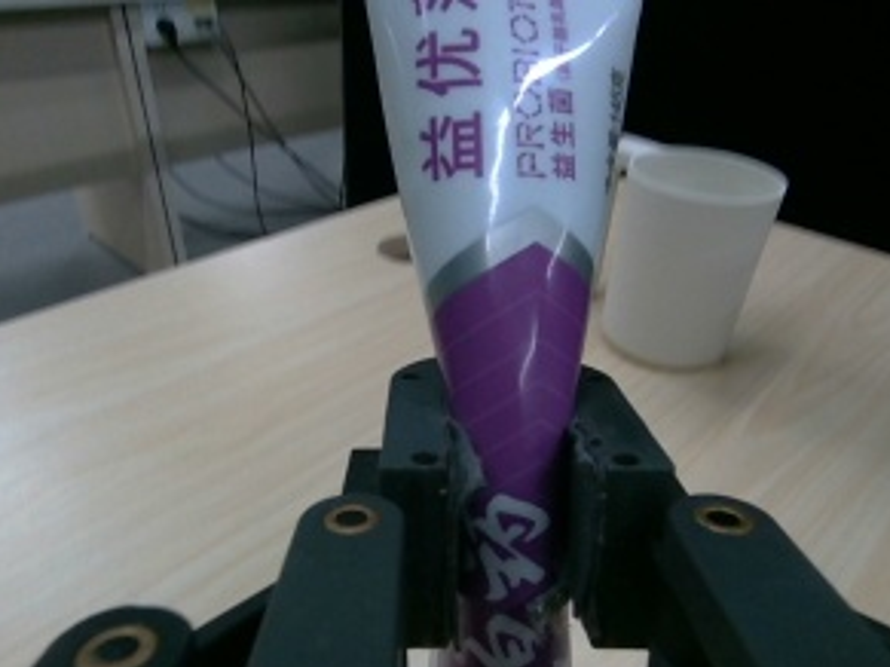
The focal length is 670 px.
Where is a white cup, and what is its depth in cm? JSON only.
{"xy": [686, 252], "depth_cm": 31.6}
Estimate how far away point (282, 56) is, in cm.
160.2
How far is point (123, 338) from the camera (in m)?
0.367
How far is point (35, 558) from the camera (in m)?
0.243
